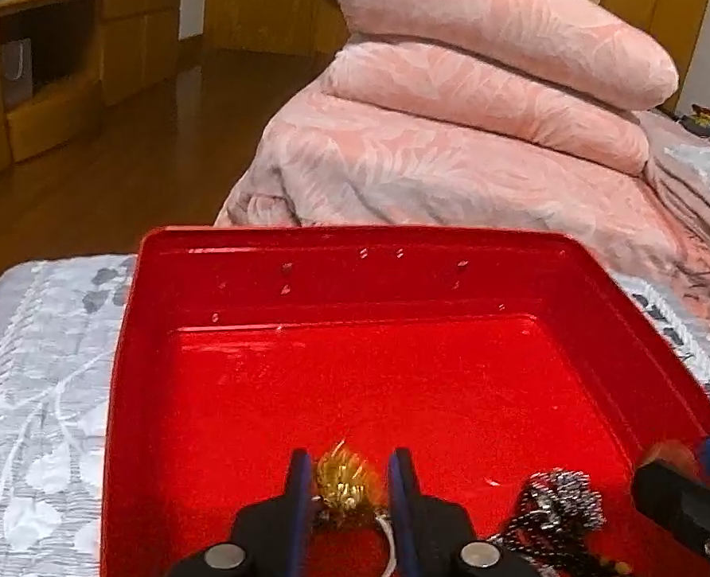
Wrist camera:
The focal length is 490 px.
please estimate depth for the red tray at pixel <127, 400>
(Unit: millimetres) 156 millimetres
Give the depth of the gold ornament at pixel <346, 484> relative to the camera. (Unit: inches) 5.0 inches
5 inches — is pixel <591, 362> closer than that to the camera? no
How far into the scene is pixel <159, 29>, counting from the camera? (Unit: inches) 83.4 inches
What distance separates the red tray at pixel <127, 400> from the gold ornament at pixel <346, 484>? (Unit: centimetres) 8.4 centimetres
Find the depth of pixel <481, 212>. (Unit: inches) 26.9 inches
